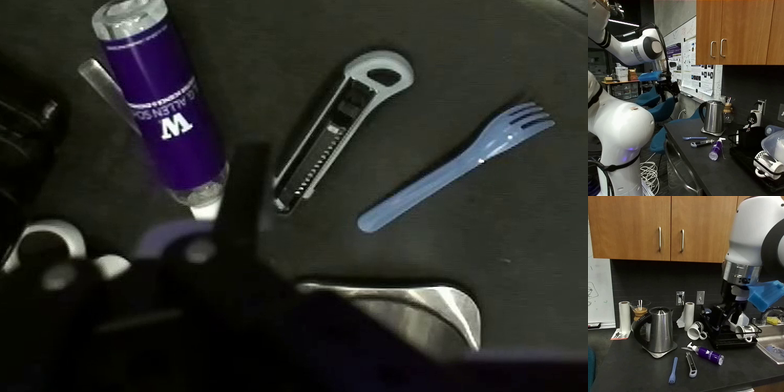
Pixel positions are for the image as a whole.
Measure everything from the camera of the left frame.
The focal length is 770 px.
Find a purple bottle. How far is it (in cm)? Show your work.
Position in the image: (159, 105)
Edges: (135, 119), (199, 93)
Size in the image = √((199 - 135)² + (119 - 93)²) = 69 px
Real size ≈ 4.9 cm
Distance from the camera = focal length · real size / size in the image = 770 · 4.9 / 69 = 54.7 cm
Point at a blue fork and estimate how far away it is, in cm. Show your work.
Position in the image: (453, 169)
Edges: (357, 219), (542, 108)
Size in the image = √((542 - 357)² + (219 - 108)²) = 216 px
Real size ≈ 18.1 cm
Distance from the camera = focal length · real size / size in the image = 770 · 18.1 / 216 = 64.5 cm
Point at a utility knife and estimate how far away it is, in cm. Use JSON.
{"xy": [338, 132], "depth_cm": 58.4}
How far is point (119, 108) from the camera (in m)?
0.618
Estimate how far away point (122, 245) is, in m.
0.696
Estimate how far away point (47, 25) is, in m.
0.586
